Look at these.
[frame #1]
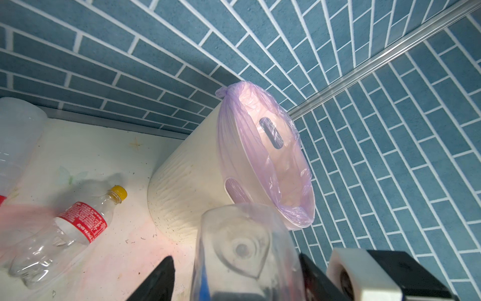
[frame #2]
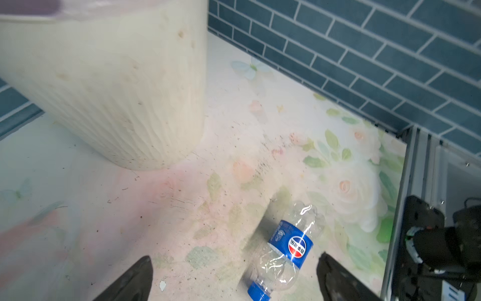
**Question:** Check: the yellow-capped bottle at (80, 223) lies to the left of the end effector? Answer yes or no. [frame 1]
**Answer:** Yes.

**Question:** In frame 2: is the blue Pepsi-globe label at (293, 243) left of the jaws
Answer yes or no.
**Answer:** No.

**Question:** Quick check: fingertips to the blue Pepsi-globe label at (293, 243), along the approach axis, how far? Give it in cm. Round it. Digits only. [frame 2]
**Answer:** 10

